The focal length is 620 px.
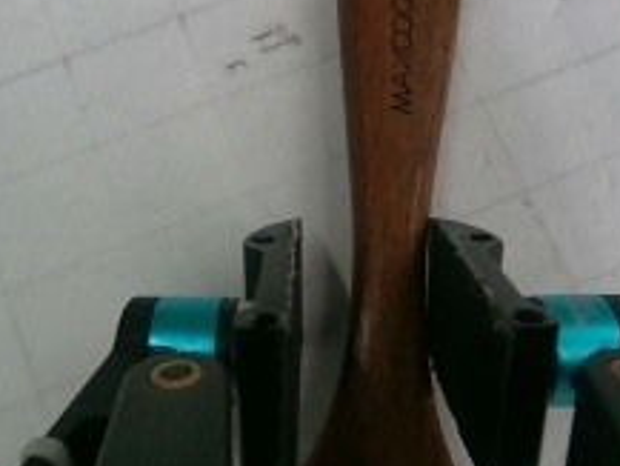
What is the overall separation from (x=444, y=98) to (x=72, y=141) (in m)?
0.068

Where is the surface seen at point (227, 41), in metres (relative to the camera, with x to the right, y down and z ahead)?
(-0.016, -0.037, 0.122)

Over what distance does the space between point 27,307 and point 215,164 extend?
0.042 meters

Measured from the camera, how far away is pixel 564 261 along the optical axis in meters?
0.113

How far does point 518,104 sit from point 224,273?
65mm

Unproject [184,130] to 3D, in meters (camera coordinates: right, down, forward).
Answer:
(-0.024, -0.019, 0.118)

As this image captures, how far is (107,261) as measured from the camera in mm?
111

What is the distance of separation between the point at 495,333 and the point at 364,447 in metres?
0.027

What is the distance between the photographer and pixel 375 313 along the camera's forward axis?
0.090 meters

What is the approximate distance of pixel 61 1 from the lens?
12.3cm

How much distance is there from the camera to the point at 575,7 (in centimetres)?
12.6

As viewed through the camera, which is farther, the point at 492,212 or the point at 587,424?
the point at 492,212

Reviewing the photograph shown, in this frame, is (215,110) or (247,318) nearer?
(247,318)

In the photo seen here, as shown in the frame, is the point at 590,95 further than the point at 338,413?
Yes

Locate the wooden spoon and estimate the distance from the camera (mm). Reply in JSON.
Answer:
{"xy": [390, 195], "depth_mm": 92}

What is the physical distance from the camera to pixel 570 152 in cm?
11.8

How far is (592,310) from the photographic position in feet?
0.245

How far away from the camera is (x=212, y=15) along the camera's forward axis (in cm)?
12.3
